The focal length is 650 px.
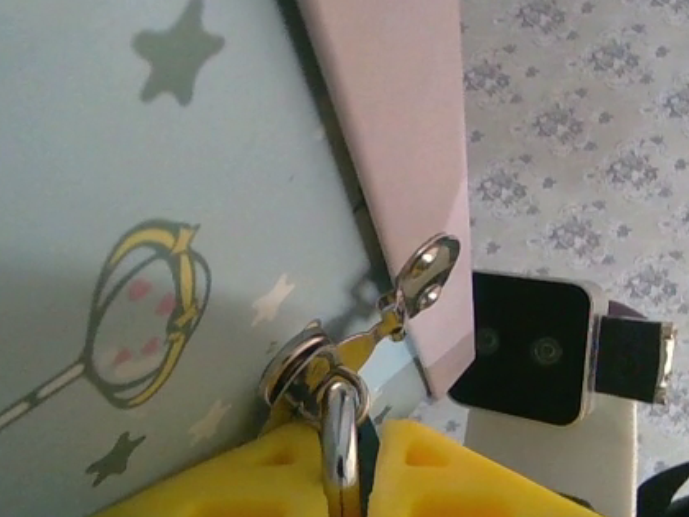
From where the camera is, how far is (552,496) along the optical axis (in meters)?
0.072

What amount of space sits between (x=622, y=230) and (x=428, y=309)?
60.3 centimetres

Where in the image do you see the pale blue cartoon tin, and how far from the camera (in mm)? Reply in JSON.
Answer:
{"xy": [20, 158], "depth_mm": 40}

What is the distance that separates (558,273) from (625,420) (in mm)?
484

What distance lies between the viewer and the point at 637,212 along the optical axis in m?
0.645

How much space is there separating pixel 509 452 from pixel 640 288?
513mm

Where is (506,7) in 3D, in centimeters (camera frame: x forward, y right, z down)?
(66.4, 17.0, -26.4)

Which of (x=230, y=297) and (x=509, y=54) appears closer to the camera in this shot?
(x=230, y=297)

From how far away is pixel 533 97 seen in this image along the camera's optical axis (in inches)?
25.93

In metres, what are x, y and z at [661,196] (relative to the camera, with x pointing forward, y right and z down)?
(0.642, 0.318, -0.063)

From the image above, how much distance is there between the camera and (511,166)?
0.660 metres

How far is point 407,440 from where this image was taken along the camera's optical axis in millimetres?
86

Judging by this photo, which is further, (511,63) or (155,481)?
(511,63)

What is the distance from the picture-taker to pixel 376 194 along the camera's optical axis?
7.4 cm

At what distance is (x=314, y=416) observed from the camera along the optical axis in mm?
82

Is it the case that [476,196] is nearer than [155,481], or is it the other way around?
[155,481]

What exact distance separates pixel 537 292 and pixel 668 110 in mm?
551

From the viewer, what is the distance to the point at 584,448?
0.187 metres
